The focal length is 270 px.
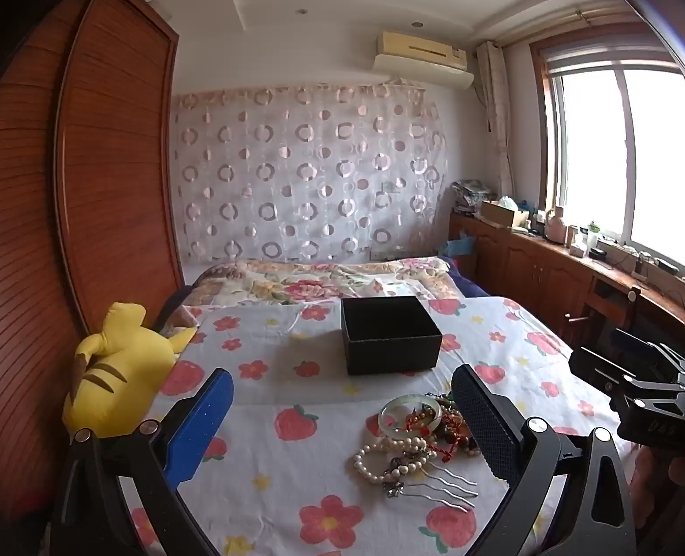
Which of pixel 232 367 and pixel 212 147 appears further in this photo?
pixel 212 147

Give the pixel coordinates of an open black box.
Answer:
[390,335]

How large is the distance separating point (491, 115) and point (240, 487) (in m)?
2.625

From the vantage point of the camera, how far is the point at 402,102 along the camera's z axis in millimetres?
1883

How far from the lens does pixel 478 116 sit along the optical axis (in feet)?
6.519

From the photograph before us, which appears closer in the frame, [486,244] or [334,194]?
[486,244]

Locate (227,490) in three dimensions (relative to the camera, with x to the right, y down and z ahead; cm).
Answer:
(-10.9, 19.7, 17.9)

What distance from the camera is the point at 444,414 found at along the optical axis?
258 millimetres

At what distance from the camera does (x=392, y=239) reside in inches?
89.91

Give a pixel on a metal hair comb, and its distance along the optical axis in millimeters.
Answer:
(441, 489), 183 millimeters

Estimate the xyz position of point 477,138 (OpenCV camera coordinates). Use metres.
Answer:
(1.245, -1.321, 2.062)

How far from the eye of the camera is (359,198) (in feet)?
7.042

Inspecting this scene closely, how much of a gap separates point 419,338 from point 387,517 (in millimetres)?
219

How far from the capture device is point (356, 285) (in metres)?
1.288

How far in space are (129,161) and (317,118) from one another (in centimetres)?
152.3

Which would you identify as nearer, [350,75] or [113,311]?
[113,311]

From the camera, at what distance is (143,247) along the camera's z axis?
87.8 centimetres

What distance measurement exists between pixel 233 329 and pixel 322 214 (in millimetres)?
1803

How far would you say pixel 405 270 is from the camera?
1465 millimetres
